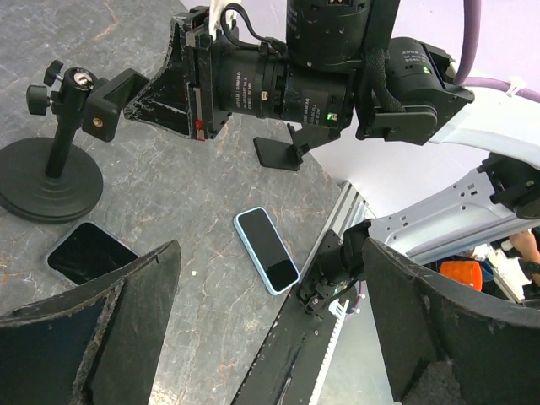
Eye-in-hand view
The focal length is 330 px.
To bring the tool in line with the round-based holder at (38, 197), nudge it left.
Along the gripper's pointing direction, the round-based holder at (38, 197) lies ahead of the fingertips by 16 centimetres.
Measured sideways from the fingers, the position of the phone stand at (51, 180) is 26 centimetres to the left.
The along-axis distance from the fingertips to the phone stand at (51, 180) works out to 19 centimetres.
